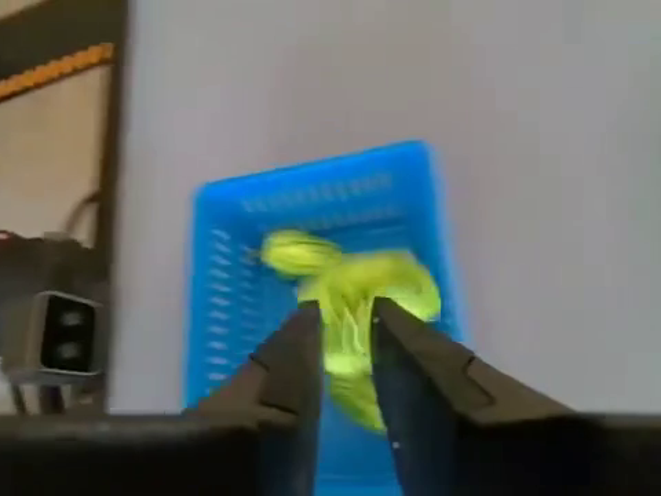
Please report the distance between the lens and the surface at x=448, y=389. 6.5 centimetres.
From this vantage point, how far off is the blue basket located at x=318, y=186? 21.3 centimetres.
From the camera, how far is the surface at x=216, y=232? 21.9 centimetres.
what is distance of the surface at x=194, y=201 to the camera 21.1 centimetres.
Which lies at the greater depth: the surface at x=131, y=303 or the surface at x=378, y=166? The surface at x=131, y=303.
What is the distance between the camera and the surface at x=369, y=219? 23.7 centimetres.
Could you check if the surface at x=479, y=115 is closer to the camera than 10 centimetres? No.
